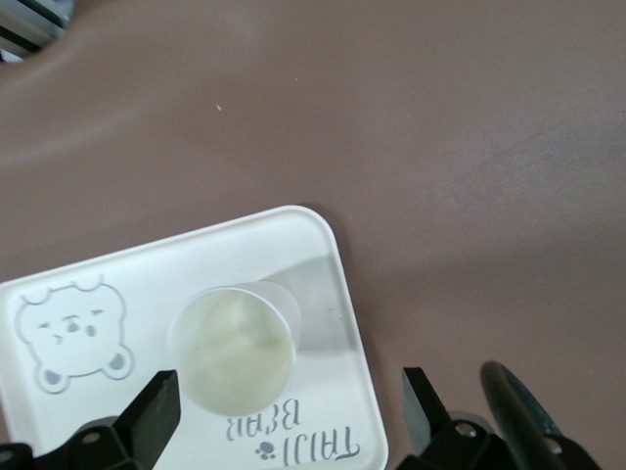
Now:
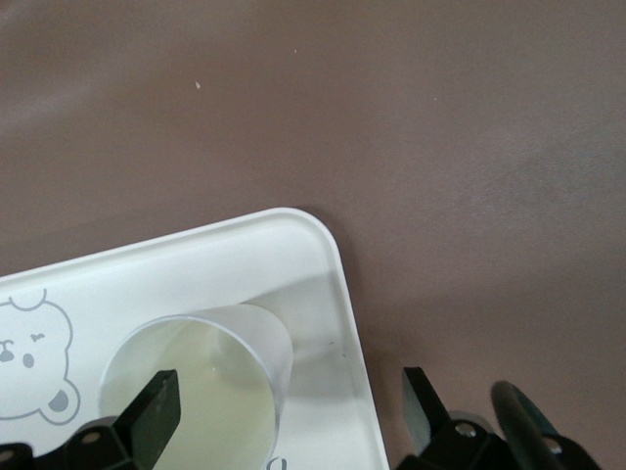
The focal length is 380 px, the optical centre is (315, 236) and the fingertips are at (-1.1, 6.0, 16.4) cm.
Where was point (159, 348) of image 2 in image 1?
[203, 314]
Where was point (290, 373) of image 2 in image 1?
[299, 331]
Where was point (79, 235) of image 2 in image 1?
[127, 230]
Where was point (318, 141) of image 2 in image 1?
[316, 151]
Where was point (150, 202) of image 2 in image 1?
[182, 203]
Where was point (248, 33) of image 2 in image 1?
[258, 66]
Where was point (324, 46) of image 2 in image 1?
[320, 75]
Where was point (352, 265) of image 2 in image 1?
[346, 249]
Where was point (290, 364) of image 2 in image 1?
[300, 327]
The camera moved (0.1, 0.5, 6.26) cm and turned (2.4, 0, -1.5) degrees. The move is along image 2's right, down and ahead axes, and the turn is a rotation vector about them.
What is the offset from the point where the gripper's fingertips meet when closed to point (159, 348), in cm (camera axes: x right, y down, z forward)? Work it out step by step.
Same point in image 1: (203, 314)
Lens distortion: small
Corrected for the turn = (203, 314) rotated by (-2.4, 0, 1.5) degrees = (200, 328)
Shift in x = 200 - 159 = 41 px
Pixels from centre = 200 - 315 = -115 px
Depth = (focal length * move right - pixels from centre * move ahead) / shift = (380 * 0.1 - (-115) * 6.26) / 41 = (38 - (-719.9)) / 41 = 757.9 / 41 = 18.5 cm
Right of the camera = (x - centre x) * depth / focal length = (159 - 315) * 18.5 / 380 = -7.6 cm
Down from the camera = (y - centre y) * depth / focal length = (348 - 236) * 18.5 / 380 = 5.5 cm
Offset = (right, down, depth) - fingertips = (-7.6, 5.5, 18.5) - (-1.1, 6.0, 16.4) = (-6.5, -0.5, 2.1) cm
Between the fingers? no
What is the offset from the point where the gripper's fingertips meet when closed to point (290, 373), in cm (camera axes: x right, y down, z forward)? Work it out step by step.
Same point in image 1: (299, 331)
Lens distortion: small
Corrected for the turn = (299, 331) rotated by (-2.4, 0, 1.5) degrees = (296, 348)
Shift in y = 348 - 373 = -25 px
Pixels from centre = 348 - 236 = 112 px
Depth = (focal length * move down - pixels from centre * move ahead) / shift = (380 * 0.5 - 112 * 6.26) / (-25) = (190 - 701.12) / (-25) = -511.12 / (-25) = 20.4 cm
Right of the camera = (x - centre x) * depth / focal length = (290 - 315) * 20.4 / 380 = -1.3 cm
Down from the camera = (y - centre y) * depth / focal length = (373 - 236) * 20.4 / 380 = 7.4 cm
Offset = (right, down, depth) - fingertips = (-1.3, 7.4, 20.4) - (-1.1, 6.0, 16.4) = (-0.2, 1.4, 4.0) cm
Between the fingers? no
